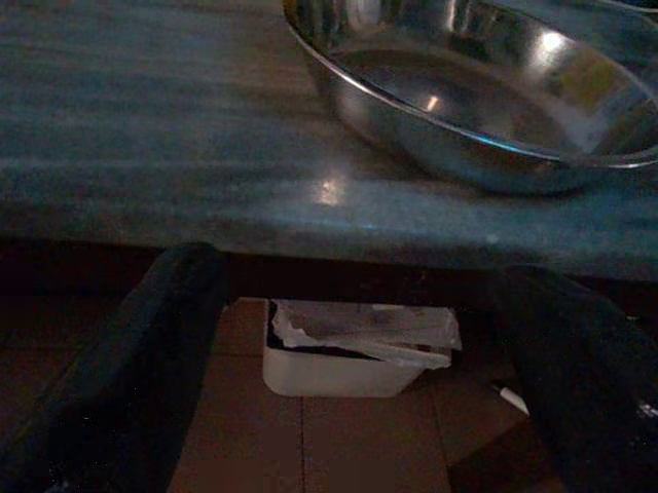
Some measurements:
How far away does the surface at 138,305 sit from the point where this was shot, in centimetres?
7.1
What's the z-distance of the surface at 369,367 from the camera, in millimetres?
682
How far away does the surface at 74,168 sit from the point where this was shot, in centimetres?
10.8
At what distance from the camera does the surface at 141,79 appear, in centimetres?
13.9
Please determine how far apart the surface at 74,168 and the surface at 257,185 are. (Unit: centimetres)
4.7
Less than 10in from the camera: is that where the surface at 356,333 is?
No
